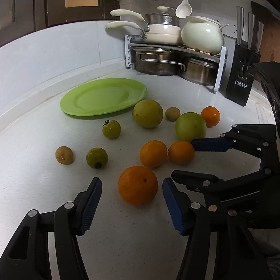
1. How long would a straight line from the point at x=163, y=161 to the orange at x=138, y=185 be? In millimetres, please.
about 61 millimetres
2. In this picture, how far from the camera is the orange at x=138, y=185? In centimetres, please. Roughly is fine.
about 12 centimetres
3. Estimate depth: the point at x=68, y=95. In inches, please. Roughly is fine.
about 12 inches
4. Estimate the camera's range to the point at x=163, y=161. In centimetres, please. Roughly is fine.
about 17 centimetres
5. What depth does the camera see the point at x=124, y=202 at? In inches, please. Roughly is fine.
about 5 inches
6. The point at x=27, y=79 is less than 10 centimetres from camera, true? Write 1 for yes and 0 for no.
0
